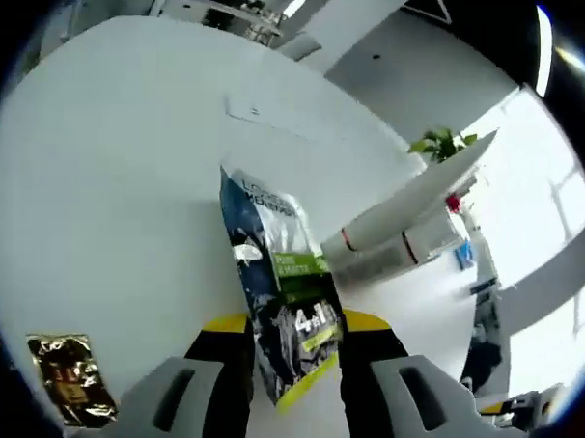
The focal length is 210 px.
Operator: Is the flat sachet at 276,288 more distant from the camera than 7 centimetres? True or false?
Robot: True
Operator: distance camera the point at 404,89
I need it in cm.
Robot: Roughly 197.1 centimetres.
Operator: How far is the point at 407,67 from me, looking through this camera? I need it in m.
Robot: Somewhere near 1.853 metres.
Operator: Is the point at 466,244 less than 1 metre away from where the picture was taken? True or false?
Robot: True
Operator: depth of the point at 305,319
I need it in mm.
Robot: The camera is 131 millimetres from the point at 305,319.
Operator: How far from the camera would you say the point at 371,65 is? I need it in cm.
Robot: Looks like 223.8 centimetres.
